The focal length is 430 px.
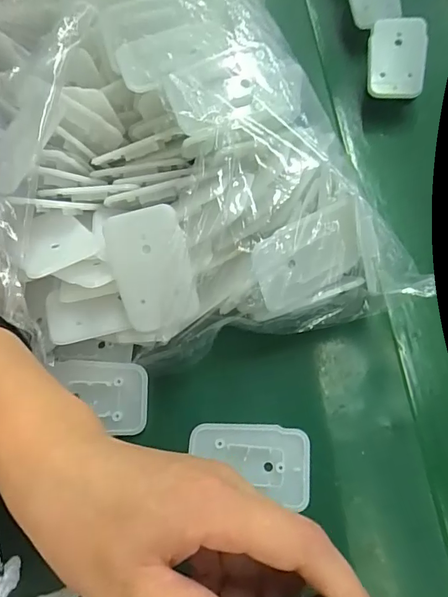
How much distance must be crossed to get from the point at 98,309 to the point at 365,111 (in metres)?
0.272

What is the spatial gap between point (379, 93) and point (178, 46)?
16.2cm

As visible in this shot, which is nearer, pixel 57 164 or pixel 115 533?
pixel 115 533

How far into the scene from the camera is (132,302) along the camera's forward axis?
0.830ft

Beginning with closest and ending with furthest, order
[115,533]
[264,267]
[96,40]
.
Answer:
1. [115,533]
2. [264,267]
3. [96,40]

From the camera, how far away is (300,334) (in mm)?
267

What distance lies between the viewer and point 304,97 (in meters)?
0.326

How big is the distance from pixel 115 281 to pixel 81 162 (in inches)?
4.26

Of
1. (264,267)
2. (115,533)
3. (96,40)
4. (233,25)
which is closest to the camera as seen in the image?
(115,533)

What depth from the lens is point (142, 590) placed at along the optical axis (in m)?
0.147

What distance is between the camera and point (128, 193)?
284 millimetres

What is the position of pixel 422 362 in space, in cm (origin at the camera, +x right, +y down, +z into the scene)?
(12.5, 4.0, 27.0)

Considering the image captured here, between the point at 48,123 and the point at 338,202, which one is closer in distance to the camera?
the point at 338,202

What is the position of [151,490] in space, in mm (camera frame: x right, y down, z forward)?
(-26, 69, 154)

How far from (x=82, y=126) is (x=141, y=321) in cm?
14.1

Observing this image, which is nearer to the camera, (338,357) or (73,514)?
(73,514)

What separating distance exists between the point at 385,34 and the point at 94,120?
0.752 ft

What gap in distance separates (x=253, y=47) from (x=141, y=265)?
144 millimetres

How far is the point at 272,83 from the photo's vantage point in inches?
9.74

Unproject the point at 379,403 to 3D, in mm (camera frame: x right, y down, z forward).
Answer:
(93, 63, 257)

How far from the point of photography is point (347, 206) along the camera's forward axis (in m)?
0.231

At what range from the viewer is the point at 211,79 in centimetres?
25.3

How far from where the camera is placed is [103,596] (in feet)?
0.488
